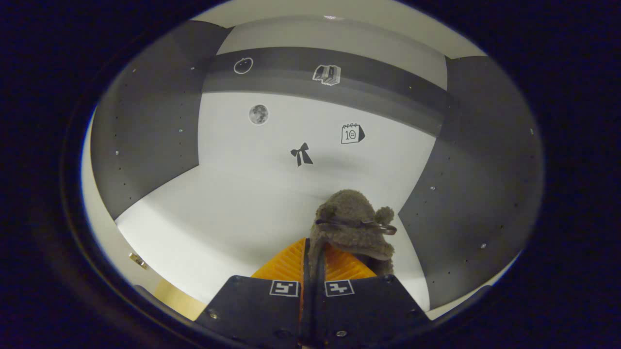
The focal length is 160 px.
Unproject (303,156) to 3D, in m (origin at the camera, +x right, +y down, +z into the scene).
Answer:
(-0.013, -0.045, 0.282)

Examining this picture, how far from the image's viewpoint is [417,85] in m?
0.173

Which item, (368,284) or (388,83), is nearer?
(368,284)

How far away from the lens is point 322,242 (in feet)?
0.385

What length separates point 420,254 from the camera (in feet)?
0.576

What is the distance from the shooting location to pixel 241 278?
0.209ft

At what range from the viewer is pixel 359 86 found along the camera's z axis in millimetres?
203

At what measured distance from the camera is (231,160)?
0.304 m

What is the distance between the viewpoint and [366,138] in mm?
246

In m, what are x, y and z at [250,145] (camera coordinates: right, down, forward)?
(-0.119, -0.074, 0.283)

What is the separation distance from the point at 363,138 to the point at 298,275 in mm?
242

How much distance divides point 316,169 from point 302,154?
1.59 inches

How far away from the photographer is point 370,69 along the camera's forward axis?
18.2cm

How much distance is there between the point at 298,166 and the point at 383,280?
257 millimetres

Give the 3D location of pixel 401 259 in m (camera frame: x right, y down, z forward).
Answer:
(0.148, 0.151, 0.186)

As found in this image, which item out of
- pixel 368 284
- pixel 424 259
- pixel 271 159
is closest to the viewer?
pixel 368 284

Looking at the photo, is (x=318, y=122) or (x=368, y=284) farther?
(x=318, y=122)

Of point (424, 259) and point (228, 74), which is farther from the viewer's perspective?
point (228, 74)

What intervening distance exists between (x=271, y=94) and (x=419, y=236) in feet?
1.257

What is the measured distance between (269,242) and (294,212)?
0.085 m

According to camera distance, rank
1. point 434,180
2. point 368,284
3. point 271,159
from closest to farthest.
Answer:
point 368,284 → point 434,180 → point 271,159

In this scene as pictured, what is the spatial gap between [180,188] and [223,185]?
10.5 centimetres

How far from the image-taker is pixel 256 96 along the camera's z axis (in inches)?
9.21
